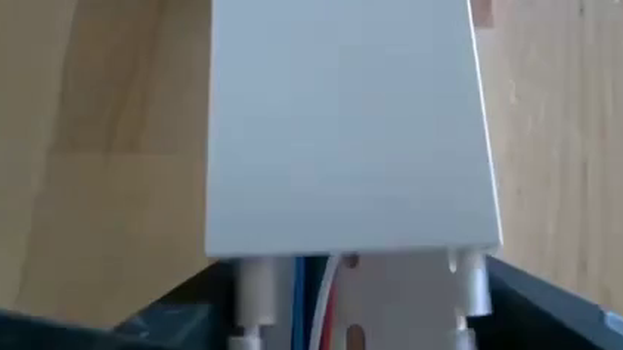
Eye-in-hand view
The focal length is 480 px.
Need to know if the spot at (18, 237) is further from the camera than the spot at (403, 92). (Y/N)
Y
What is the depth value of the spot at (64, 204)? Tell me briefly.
Estimated at 13.5 cm.
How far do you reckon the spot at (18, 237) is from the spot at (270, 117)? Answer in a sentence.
That's roughly 9.2 cm.
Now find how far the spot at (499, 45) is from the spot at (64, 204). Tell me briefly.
Roughly 13.7 cm.
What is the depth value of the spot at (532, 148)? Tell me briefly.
Looks like 13.8 cm.
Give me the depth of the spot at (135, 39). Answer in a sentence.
The camera is 15.0 cm from the spot at (135, 39).
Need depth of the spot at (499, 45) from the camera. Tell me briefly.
Roughly 14.8 cm from the viewpoint.
